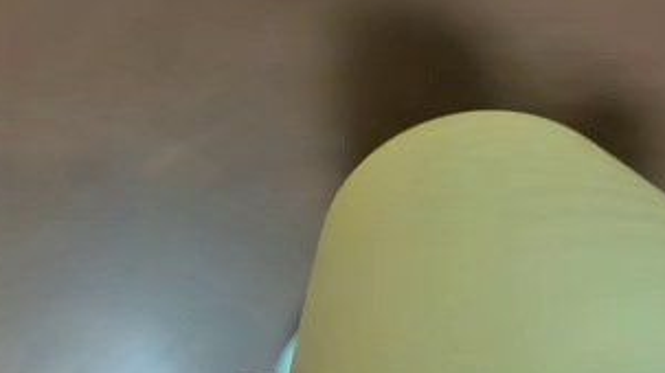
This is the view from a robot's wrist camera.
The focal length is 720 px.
Looking at this photo, what's the depth of point column 530, row 88? Tell me briefly. Answer: The z-distance from the camera to point column 530, row 88 is 345mm.
How far is point column 227, row 152 from me, looking through this camera? Tell me briefly. Answer: The camera is separated from point column 227, row 152 by 327mm.
If I'm looking through this camera, how far away is point column 71, row 23? Tell me briefly. Answer: The estimated depth of point column 71, row 23 from the camera is 312mm.
How far does point column 422, row 77 lie from the point of view of this shot? Tell me briefly. Answer: Point column 422, row 77 lies at roughly 338mm from the camera.
Report the depth value at point column 183, row 82. Tell me briefly. Answer: Point column 183, row 82 appears at a camera distance of 322mm.
